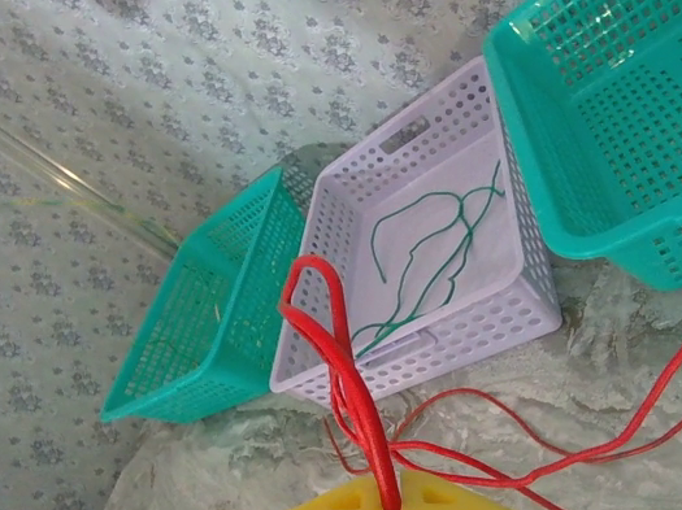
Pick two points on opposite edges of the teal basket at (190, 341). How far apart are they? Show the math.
True span ≈ 34.2 cm
Edge pixels: (174, 421), (285, 189)
Span in the image = √((285 − 174)² + (421 − 189)²) = 257 px
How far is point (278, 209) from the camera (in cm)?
68.0
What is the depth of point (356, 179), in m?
0.658
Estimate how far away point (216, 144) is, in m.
0.768
